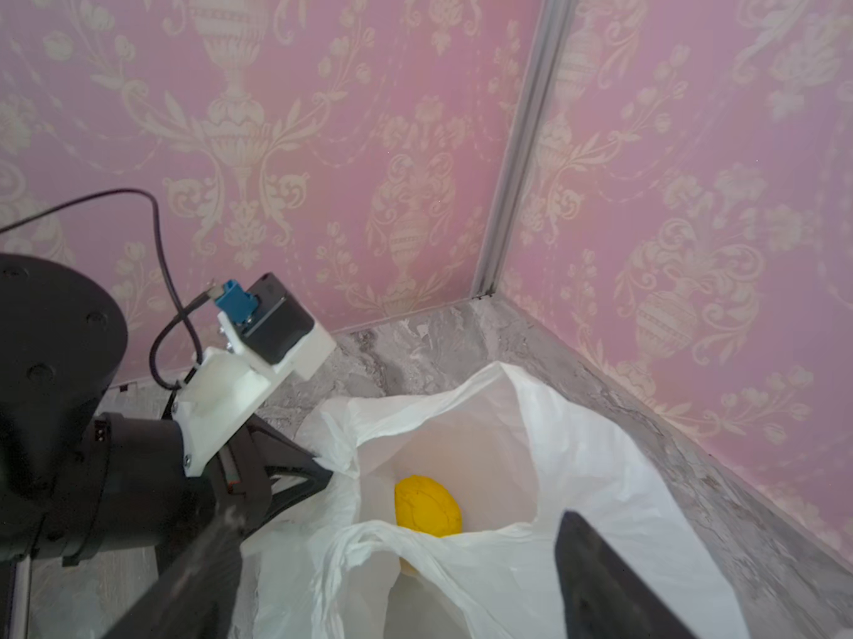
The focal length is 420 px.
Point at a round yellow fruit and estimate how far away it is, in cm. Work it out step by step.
Pixel: (426, 508)
Edges: (395, 506), (458, 506)
Apparent size = 458 - 395 = 63 px
Real size: about 5.9 cm
Depth = focal length * real size / apparent size = 420 * 5.9 / 63 = 39.3 cm
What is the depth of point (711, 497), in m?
0.504
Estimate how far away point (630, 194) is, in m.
0.622
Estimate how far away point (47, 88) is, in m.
0.405
